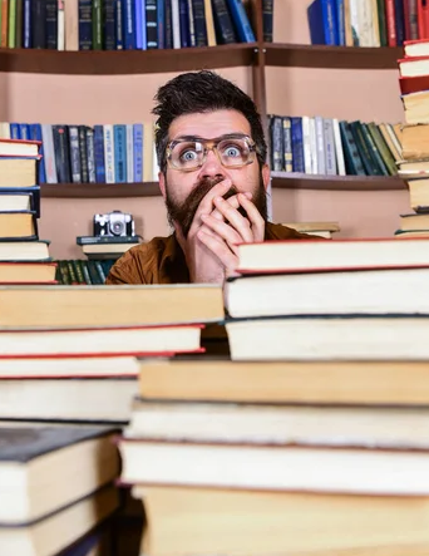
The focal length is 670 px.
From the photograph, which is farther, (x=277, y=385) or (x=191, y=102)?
(x=191, y=102)

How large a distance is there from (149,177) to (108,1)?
69 cm

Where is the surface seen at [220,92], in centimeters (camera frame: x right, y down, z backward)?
(1, -45, -165)

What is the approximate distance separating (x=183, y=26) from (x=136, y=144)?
0.49m

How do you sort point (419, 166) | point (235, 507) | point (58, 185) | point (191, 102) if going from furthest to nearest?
point (58, 185) > point (191, 102) > point (419, 166) > point (235, 507)

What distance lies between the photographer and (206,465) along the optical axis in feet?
1.46

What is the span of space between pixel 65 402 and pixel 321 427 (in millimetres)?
258

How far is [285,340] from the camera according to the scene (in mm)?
504

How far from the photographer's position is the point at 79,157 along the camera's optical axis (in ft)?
8.32

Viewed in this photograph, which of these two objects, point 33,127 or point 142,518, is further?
point 33,127

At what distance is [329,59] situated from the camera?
2734mm

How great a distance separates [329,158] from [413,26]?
621 millimetres

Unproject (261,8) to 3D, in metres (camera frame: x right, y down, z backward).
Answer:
(0.18, -1.01, -2.56)

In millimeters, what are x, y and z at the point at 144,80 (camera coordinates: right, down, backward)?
(-285, -807, -2802)

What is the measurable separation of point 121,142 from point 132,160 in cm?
8

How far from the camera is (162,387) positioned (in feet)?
1.56

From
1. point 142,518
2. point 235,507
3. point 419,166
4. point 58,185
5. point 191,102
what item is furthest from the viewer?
point 58,185

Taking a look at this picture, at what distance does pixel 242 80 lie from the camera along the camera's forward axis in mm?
2764

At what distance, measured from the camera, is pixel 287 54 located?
8.76 ft

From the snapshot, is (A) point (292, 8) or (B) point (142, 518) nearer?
(B) point (142, 518)

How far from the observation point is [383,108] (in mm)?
2845

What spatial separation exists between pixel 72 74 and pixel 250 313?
8.25 feet

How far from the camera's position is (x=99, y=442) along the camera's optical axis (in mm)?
519
